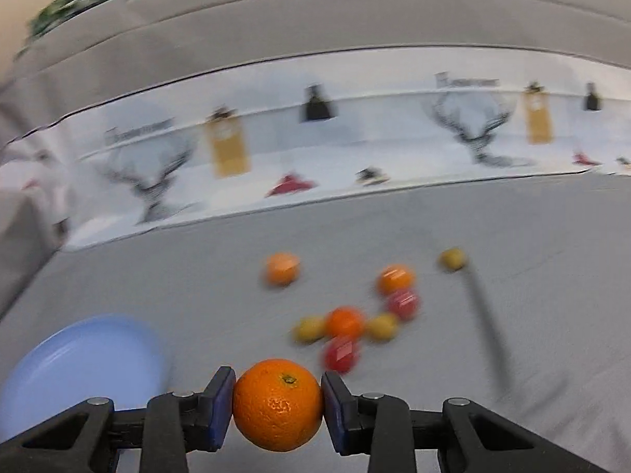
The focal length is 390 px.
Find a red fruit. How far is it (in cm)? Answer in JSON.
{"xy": [342, 350], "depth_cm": 33.9}
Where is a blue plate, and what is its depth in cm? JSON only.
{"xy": [114, 357], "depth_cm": 39.3}
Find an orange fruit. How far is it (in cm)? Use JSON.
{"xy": [276, 399], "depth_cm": 12.6}
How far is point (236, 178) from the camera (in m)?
0.677
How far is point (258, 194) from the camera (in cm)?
65.6
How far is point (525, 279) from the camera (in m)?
0.391
